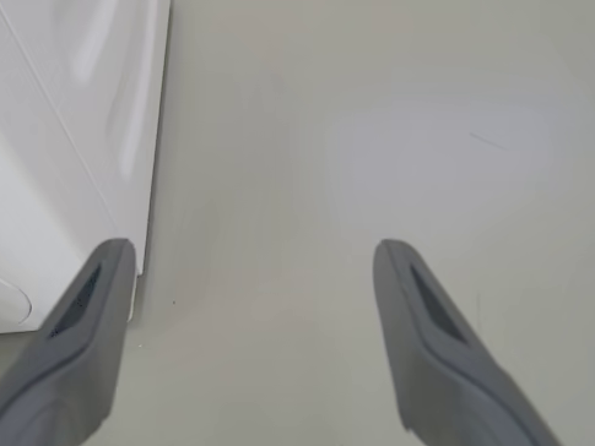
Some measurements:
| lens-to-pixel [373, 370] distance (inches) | 16 |
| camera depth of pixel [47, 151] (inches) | 11 |
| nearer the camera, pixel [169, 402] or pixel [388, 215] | pixel [169, 402] |
